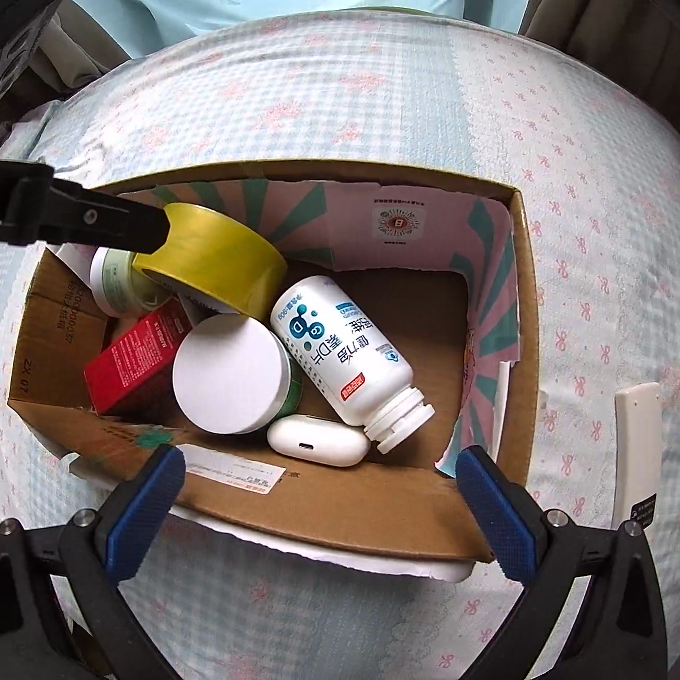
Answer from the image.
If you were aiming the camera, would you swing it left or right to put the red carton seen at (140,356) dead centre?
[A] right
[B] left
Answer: B
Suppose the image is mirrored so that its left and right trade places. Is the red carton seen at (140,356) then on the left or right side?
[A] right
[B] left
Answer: A
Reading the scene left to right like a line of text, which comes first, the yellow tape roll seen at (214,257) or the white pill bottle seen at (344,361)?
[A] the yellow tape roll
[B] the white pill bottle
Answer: A
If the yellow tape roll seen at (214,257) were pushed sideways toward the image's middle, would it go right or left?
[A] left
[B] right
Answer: B
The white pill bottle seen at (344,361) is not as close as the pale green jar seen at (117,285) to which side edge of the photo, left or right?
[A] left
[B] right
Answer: A
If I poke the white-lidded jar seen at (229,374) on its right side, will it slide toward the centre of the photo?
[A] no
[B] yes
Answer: A
